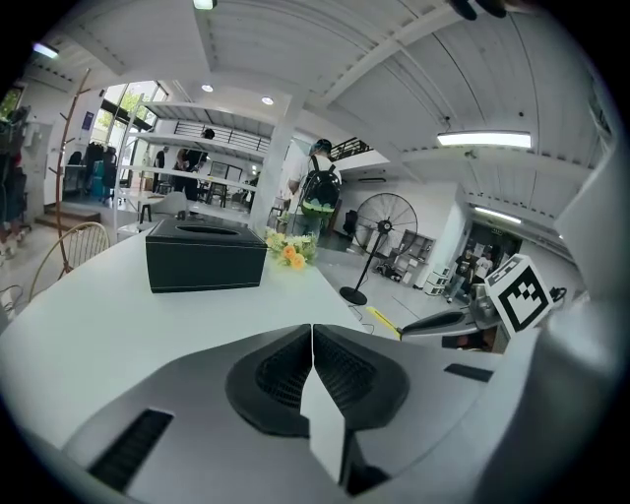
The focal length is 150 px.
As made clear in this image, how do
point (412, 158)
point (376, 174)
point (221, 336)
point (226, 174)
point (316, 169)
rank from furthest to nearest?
point (376, 174) > point (226, 174) > point (412, 158) > point (316, 169) > point (221, 336)

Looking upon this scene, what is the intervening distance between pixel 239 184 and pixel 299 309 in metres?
1.804

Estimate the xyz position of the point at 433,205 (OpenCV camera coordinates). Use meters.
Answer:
(2.980, -1.201, 2.989)

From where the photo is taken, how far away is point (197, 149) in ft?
5.006

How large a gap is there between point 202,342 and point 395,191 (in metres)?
4.995

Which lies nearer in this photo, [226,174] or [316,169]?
[316,169]

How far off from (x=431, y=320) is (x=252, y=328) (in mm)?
265

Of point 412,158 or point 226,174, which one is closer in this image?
point 412,158

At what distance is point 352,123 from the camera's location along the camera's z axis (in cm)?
212.6

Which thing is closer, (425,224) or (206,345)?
(206,345)

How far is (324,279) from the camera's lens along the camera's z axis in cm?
44.2

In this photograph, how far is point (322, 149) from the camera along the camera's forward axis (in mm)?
1339

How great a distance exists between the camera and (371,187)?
15.240 ft

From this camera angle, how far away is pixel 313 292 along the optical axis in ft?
1.142

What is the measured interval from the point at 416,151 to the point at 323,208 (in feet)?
9.217

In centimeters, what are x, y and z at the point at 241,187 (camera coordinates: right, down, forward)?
(-84.9, -78.8, 158.2)

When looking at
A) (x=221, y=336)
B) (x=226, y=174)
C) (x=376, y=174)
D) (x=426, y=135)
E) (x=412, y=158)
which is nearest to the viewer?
(x=221, y=336)

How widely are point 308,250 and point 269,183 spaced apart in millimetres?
2006

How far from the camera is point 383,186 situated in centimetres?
425.5

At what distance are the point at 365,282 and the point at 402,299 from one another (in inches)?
29.76

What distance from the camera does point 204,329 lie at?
16.2cm

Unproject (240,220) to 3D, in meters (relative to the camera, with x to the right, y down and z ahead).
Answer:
(-0.919, -0.428, 1.750)

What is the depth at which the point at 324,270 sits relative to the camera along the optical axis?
8.836ft
